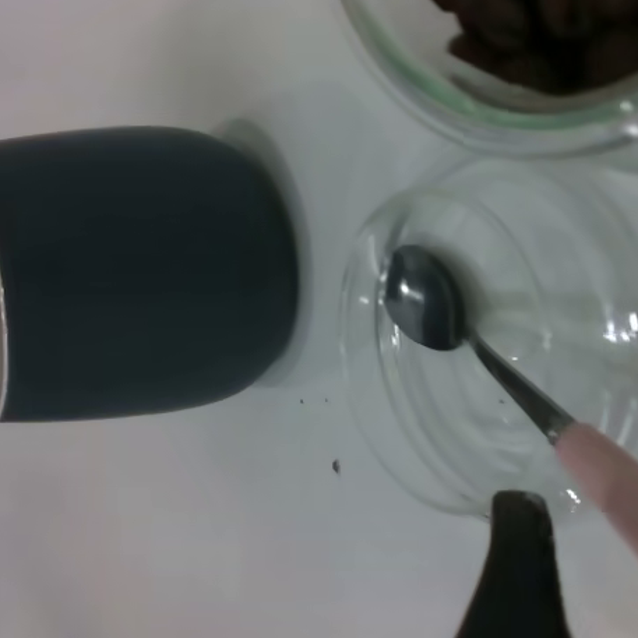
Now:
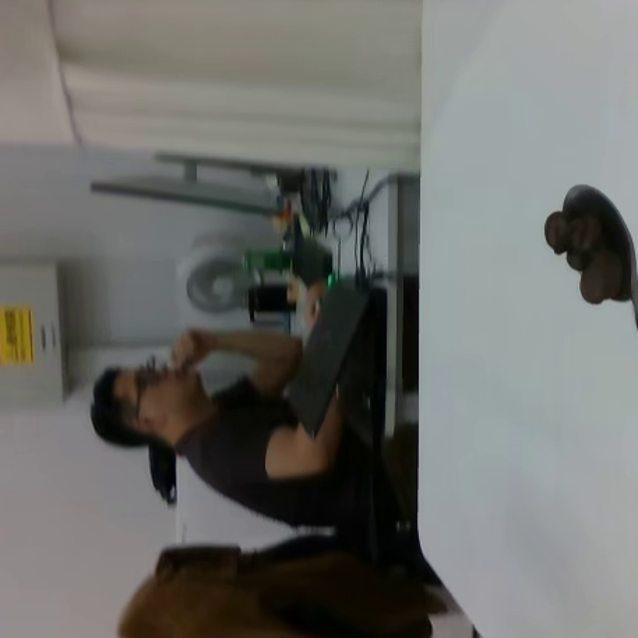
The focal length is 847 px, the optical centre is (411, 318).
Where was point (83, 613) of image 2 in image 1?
out of view
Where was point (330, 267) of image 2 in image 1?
out of view
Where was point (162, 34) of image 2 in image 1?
out of view
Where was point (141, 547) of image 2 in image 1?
out of view
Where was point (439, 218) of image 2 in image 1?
out of view
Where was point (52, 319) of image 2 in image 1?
out of view
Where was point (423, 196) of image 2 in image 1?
out of view
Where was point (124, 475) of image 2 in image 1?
out of view
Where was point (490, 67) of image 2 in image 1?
out of view
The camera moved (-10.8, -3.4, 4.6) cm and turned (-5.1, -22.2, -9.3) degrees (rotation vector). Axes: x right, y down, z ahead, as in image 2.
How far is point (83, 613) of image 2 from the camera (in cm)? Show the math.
Same point in image 1: out of view, so can't triangulate
Depth by eye: about 249.8 cm
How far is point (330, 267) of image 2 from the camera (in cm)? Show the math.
Same point in image 1: out of view, so can't triangulate
Depth by eye: about 178.4 cm
